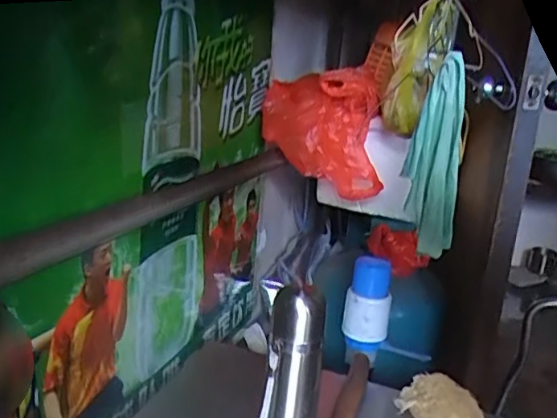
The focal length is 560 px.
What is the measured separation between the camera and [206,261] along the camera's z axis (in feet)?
3.511

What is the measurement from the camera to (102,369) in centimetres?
77.6

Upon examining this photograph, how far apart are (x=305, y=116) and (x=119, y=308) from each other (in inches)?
22.55

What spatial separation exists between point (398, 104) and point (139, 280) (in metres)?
0.575

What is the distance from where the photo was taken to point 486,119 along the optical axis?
46.47 inches

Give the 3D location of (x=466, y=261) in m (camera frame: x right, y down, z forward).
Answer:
(0.437, 0.122, 1.306)

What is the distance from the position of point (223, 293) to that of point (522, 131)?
0.774 meters

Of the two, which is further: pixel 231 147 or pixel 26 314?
pixel 231 147

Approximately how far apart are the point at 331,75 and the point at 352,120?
101mm

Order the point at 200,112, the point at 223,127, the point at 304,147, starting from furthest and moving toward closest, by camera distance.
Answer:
the point at 304,147 > the point at 223,127 > the point at 200,112

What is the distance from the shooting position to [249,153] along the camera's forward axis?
1208 millimetres

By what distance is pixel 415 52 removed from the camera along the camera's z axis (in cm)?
107.0

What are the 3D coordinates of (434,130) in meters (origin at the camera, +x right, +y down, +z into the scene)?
(0.261, -0.131, 0.941)

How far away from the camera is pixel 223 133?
107.6 centimetres

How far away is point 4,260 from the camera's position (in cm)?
50.8

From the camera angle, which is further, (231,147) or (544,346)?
(544,346)

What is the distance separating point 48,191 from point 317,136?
533 millimetres

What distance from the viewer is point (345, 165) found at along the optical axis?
1.174 metres

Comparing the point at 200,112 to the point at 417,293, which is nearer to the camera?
the point at 200,112

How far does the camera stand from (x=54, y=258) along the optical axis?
57.8 cm

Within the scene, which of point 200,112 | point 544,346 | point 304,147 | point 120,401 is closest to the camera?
point 120,401

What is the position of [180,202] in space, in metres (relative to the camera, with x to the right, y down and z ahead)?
(-0.143, -0.010, 0.819)

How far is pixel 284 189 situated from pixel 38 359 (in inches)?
38.64
